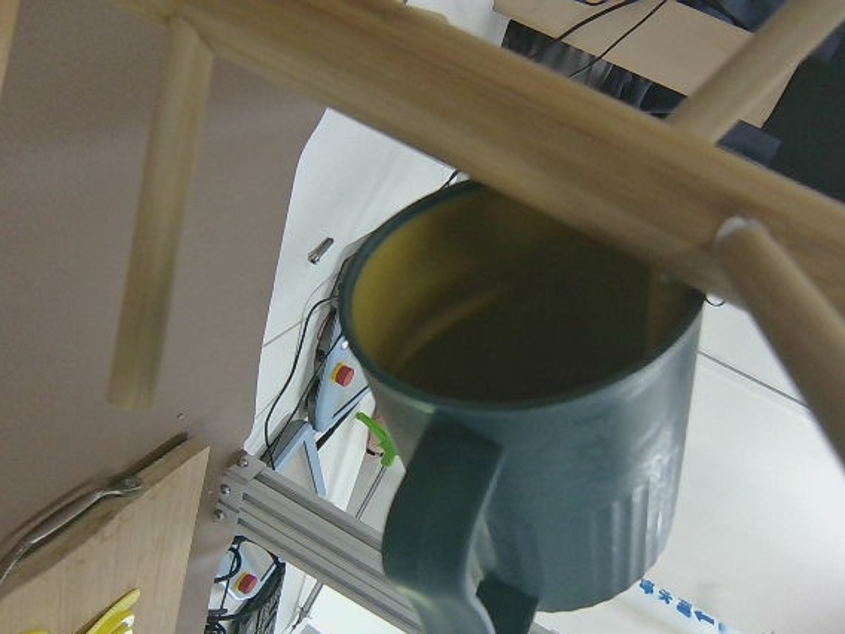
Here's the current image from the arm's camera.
Judging from the image, the dowel at 182,97 is about 0.078 meters long.
The dowel at 182,97 appears at a camera distance of 0.136 meters.
